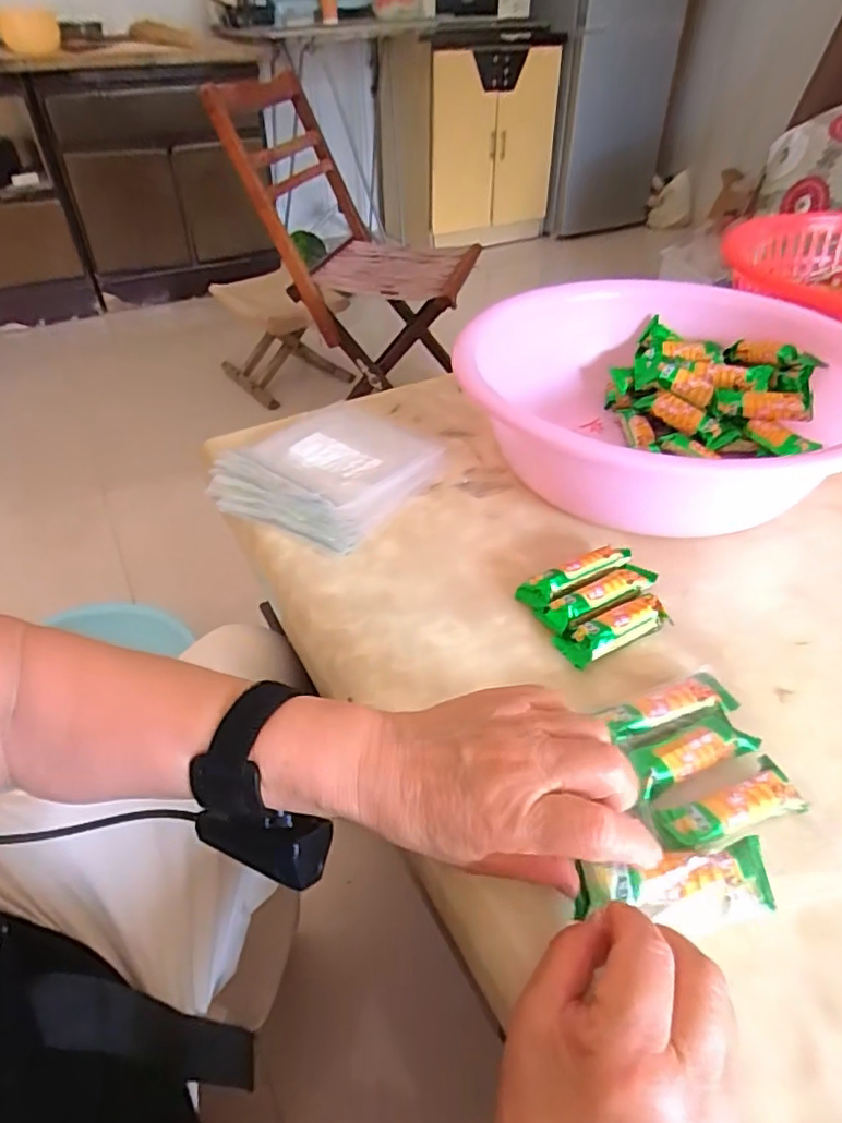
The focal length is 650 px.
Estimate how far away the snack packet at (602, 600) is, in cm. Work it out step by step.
Edge pixels: (543, 625), (652, 571)
Actual size ≈ 8.4 cm
Apparent size = √((652 - 543)² + (625 - 571)²) = 122 px
Distance = focal length × actual size / apparent size = 650 × 8.4 / 122 = 44.8 cm
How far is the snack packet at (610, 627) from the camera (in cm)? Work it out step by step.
Edge pixels: (562, 655), (663, 606)
Actual size ≈ 7.4 cm
Apparent size = √((663 - 562)² + (655 - 606)²) = 112 px
Distance = focal length × actual size / apparent size = 650 × 7.4 / 112 = 42.9 cm
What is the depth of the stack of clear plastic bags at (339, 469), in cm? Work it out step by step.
Edge pixels: (209, 489), (441, 450)
Actual size ≈ 21.0 cm
Apparent size = √((441 - 209)² + (489 - 450)²) = 235 px
Distance = focal length × actual size / apparent size = 650 × 21.0 / 235 = 58.1 cm
